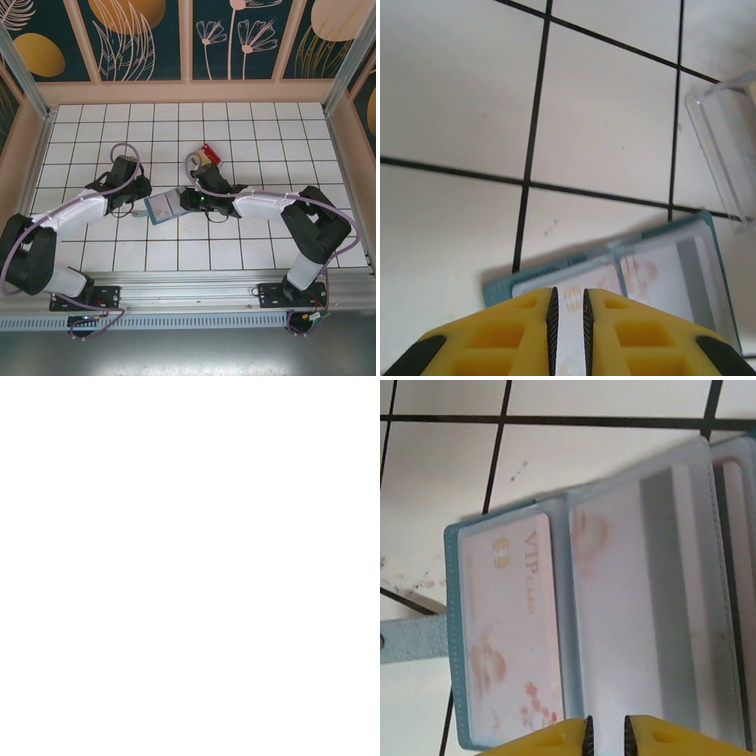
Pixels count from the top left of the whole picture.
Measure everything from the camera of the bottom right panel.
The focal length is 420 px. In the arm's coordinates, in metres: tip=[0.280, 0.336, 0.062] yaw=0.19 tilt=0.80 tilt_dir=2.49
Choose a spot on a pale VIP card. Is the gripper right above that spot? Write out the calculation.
Pale VIP card: pixel (510, 622)
Going straight down, the gripper lands at: (680, 710)
Gap right in the picture ≈ -0.072 m
Gap up in the picture ≈ 0.027 m
Picture right, in the arm's axes = (cos(yaw), sin(yaw)) = (cos(0.19), sin(0.19)) = (0.982, 0.189)
Picture up, in the arm's axes = (-sin(yaw), cos(yaw)) = (-0.189, 0.982)
Move = gap right × picture right + gap up × picture up = -0.072 × (0.982, 0.189) + 0.027 × (-0.189, 0.982) = (-0.076, 0.013) m
Goal = tip + move = (0.280, 0.336) + (-0.076, 0.013) = (0.204, 0.349) m
Length of the move = √((-0.076)² + 0.013²) = 0.077 m
Lined up (within 0.02 m)? 0.077 ≥ 0.02, so no
